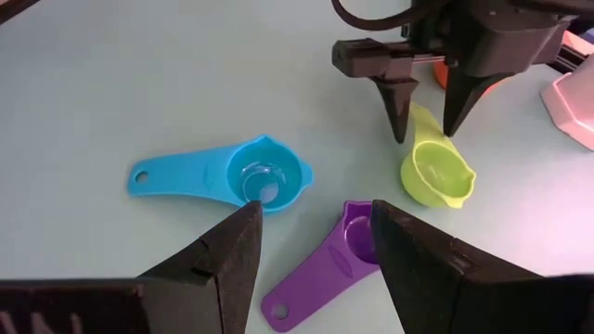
Operator: Sideways and up-down adjustment to point the claw at the purple cup at (358, 233)? Roughly is fine.
Robot: Right by 41 millimeters; down by 87 millimeters.
Operator: How far is the blue cup at (264, 176) from the end effector fingertips? Roughly is fine.
Robot: 149 millimeters.
Operator: If the gripper moves 53 millimeters in the direction it points, is it still short of the purple cup at (358, 233), or not? Write 1 for yes and 0 for no.
Robot: 1
